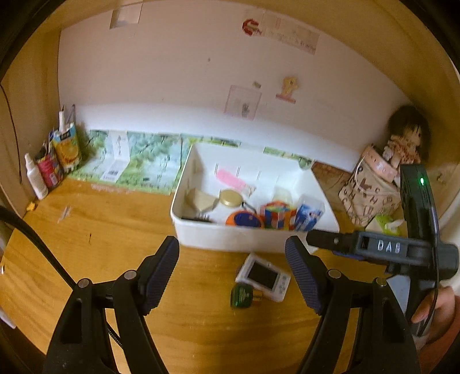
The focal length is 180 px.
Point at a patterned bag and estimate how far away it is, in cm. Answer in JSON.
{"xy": [371, 189], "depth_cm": 38.0}
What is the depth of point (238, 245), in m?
0.296
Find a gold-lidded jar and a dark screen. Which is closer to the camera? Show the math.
Gold-lidded jar: pixel (230, 198), depth: about 39.9 cm
Dark screen: pixel (263, 276), depth: about 26.7 cm
Depths: 26.7 < 39.9
Answer: dark screen
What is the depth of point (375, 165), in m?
0.358
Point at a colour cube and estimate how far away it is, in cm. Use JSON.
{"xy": [277, 217], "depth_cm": 31.9}
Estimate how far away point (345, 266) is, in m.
0.330
